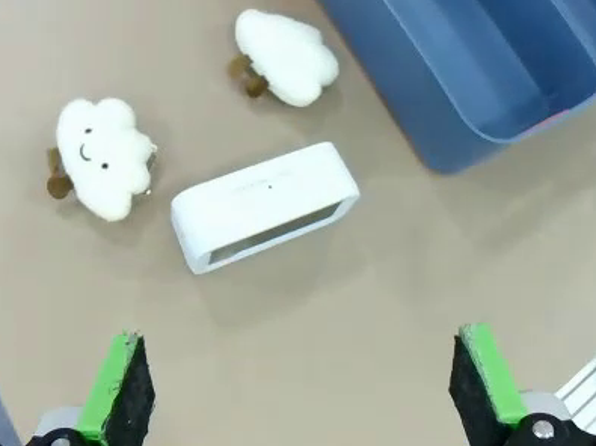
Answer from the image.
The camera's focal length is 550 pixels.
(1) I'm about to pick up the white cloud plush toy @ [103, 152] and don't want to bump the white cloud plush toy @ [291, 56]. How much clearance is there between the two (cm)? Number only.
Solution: 11.2
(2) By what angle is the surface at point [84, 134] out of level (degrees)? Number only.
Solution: 6
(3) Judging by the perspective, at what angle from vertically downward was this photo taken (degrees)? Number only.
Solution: 21
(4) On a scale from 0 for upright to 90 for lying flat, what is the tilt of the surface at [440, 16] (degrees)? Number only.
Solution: 89
